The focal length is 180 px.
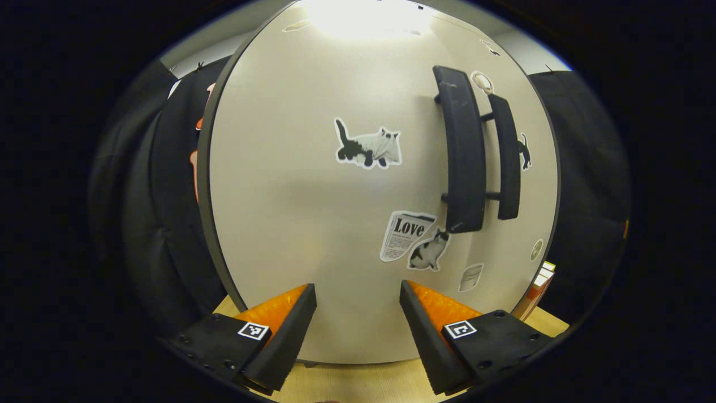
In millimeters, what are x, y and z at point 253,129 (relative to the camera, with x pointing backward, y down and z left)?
(-135, -75, 96)

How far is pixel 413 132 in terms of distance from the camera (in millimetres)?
140

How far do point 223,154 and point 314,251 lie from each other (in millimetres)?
140

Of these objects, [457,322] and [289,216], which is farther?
[289,216]

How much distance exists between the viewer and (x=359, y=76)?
0.429ft

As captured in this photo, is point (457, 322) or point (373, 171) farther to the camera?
point (373, 171)

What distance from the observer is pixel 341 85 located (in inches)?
5.19

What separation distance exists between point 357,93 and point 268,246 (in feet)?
0.587

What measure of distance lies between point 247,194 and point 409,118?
6.47 inches

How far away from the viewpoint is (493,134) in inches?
5.47

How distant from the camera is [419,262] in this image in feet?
0.516

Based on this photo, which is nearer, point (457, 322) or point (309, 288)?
point (457, 322)

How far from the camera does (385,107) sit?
0.448 ft

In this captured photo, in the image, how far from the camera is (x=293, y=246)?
5.95 inches

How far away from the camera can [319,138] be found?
0.455ft

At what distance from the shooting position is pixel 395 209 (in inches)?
5.87

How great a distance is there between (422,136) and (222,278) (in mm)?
276

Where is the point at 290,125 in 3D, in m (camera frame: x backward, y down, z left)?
(-0.136, -0.074, 0.058)

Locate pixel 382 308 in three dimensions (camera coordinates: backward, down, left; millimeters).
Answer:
(-165, 133, -27)

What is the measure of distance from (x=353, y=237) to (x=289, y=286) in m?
0.092

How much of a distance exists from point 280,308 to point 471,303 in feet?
0.773
